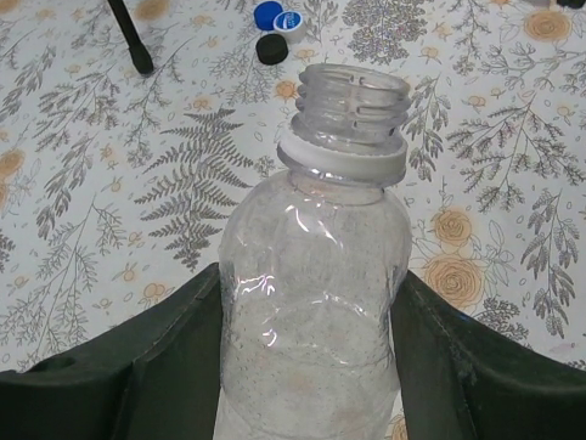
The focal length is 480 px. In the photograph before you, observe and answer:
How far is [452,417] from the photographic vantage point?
7.6cm

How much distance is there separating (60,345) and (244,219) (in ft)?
0.979

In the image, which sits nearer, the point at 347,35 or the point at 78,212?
the point at 78,212

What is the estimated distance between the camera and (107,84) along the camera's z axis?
1.593 feet

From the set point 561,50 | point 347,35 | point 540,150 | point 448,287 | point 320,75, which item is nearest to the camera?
point 320,75

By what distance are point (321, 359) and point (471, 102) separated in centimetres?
33.2

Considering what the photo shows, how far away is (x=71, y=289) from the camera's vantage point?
0.383m

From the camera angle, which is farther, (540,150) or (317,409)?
(540,150)

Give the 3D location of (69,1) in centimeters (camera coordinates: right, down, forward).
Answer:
(-26.0, -25.5, 56.4)

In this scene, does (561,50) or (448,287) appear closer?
(448,287)

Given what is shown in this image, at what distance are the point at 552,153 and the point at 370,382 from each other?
307 millimetres

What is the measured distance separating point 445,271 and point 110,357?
0.285 m

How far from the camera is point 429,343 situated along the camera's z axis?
9.3 cm

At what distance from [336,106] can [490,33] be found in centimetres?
38.5

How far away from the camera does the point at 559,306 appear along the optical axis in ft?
0.994

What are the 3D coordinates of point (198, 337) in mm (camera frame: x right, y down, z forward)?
(-21, 26, 108)

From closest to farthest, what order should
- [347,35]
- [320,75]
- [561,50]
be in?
[320,75]
[561,50]
[347,35]

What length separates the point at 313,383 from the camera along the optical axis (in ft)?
0.401

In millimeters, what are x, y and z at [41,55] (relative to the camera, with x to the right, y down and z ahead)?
(-273, -179, 528)

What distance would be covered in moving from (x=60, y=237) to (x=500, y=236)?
13.86 inches

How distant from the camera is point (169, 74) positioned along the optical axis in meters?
0.474

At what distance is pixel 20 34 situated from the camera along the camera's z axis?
1.814 ft

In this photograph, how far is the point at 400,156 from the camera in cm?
11.5
